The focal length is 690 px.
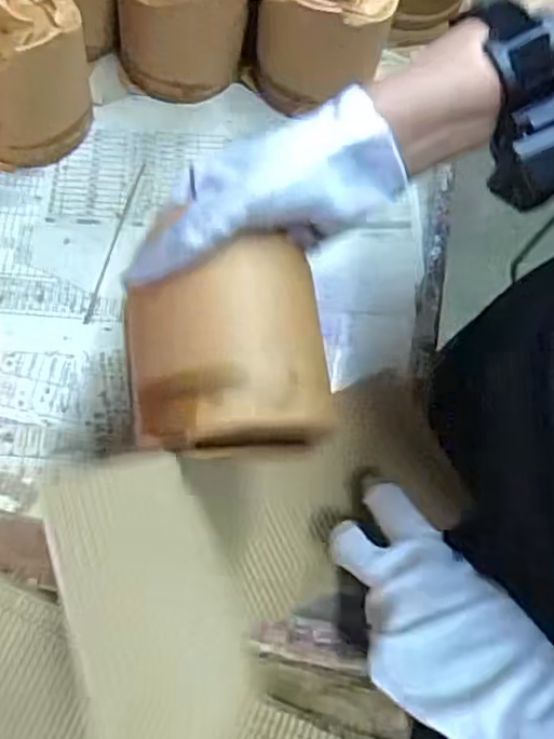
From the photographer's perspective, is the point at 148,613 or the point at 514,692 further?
the point at 148,613

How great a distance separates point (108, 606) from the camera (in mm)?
430

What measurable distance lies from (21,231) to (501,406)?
361mm

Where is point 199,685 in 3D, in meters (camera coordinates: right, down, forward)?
(-0.048, 0.185, 0.422)

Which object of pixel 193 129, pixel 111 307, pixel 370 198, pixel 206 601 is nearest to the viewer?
pixel 370 198

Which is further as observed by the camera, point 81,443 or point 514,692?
point 81,443

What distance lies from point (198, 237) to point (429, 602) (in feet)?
0.729

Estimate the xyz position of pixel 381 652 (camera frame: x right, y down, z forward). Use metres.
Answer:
(0.053, 0.147, 0.383)

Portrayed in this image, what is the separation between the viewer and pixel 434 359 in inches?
19.93

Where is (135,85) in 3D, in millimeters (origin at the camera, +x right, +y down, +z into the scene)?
(-123, -246, 564)

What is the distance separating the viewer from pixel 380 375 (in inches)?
19.70

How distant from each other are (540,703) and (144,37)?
19.44 inches

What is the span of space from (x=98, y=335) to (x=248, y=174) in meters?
0.206

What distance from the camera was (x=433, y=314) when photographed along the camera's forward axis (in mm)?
524

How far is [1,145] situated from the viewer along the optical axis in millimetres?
499

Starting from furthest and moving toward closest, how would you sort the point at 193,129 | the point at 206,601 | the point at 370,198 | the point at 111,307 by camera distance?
the point at 193,129
the point at 111,307
the point at 206,601
the point at 370,198

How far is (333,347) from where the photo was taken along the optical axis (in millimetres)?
505

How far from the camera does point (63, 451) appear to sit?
0.457m

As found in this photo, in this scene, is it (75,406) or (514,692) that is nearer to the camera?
(514,692)

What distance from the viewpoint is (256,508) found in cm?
46.6

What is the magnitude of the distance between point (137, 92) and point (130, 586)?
395 millimetres

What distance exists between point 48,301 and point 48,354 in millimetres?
41

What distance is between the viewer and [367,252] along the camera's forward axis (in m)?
0.526
